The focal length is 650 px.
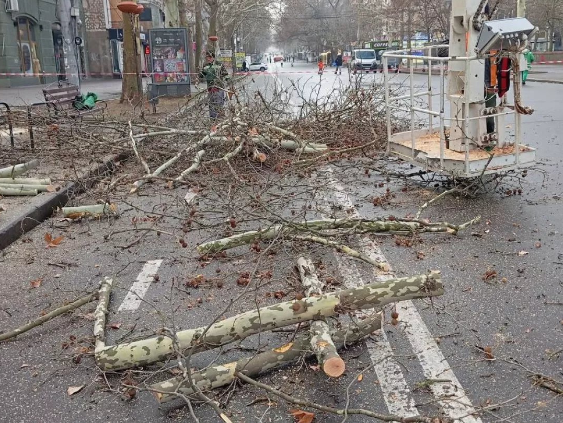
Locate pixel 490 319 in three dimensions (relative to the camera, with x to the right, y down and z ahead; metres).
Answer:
(1.33, 0.69, 4.16)

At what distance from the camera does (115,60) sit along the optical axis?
5537 cm

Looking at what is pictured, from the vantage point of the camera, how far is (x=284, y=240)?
5.64 meters

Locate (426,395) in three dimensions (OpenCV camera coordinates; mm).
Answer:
(732, 929, 3283)

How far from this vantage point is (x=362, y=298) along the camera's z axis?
3713mm

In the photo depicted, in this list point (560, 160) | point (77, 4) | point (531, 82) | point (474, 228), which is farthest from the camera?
point (77, 4)

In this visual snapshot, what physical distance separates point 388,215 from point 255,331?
138 inches

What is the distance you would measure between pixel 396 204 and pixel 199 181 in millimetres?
2643

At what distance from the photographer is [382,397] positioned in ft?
10.8

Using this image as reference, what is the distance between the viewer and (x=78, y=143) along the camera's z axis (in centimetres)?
1017

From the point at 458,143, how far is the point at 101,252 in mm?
4265

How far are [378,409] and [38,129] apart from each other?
30.9 feet

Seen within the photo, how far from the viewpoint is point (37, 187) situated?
8.17 metres

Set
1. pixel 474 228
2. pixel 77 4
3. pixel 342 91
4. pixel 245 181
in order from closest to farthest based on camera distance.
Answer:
pixel 474 228 → pixel 245 181 → pixel 342 91 → pixel 77 4

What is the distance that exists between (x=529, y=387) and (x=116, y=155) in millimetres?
8014

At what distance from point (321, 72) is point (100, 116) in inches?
213

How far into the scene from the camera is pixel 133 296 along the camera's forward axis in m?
4.90

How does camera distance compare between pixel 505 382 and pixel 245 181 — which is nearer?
pixel 505 382

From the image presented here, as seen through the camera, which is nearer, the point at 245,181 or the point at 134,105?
the point at 245,181

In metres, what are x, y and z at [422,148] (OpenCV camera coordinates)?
(1.71, -0.76, 7.96)

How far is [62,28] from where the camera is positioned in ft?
63.8

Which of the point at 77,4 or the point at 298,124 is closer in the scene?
the point at 298,124

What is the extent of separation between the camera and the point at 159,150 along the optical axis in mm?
9754
